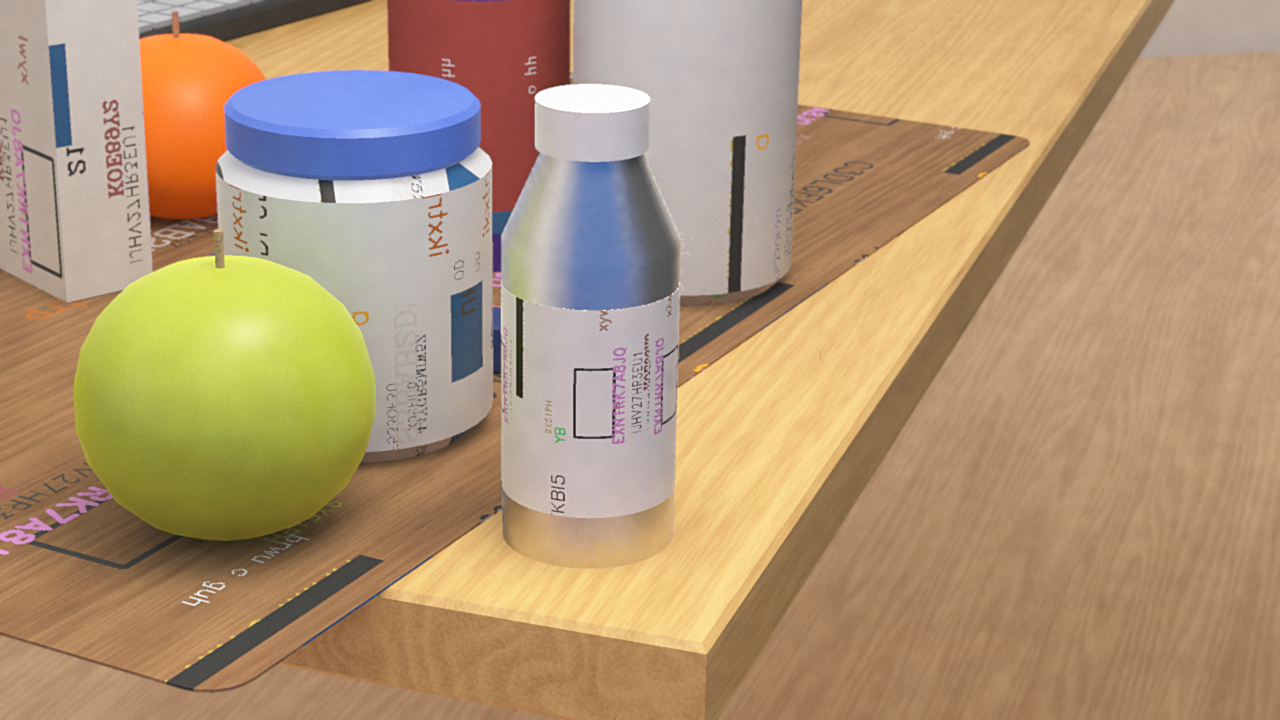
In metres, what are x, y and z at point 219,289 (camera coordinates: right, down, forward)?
(-0.111, -0.019, 0.615)

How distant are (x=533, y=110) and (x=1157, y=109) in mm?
3369

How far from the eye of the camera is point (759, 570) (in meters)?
0.636

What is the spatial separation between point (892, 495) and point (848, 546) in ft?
0.466

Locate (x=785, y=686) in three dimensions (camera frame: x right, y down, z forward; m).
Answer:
(0.130, 0.291, 2.086)

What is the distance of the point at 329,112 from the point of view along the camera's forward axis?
67.6 centimetres

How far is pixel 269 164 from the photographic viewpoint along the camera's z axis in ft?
2.186

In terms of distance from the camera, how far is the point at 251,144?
0.669 m

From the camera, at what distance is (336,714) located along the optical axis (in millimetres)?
2024

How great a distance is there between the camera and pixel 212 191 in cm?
89.5

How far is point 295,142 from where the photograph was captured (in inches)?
25.98

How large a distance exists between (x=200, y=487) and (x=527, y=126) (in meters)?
0.281

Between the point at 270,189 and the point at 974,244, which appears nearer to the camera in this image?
the point at 270,189

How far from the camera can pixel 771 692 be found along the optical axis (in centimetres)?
207.5

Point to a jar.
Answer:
(377, 230)

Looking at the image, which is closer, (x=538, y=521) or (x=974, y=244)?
(x=538, y=521)

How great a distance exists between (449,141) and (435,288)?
0.043 m

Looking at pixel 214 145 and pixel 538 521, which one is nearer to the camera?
pixel 538 521
